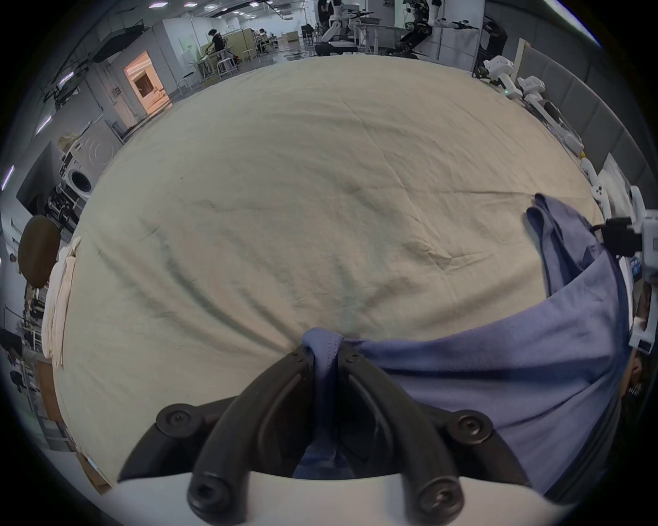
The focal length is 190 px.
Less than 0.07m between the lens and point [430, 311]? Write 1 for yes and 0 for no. 0
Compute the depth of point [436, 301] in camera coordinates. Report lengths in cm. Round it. 10
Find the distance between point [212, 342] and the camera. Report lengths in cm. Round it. 10
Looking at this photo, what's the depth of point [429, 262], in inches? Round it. 4
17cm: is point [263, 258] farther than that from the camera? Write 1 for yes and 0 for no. 0
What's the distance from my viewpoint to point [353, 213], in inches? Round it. 5
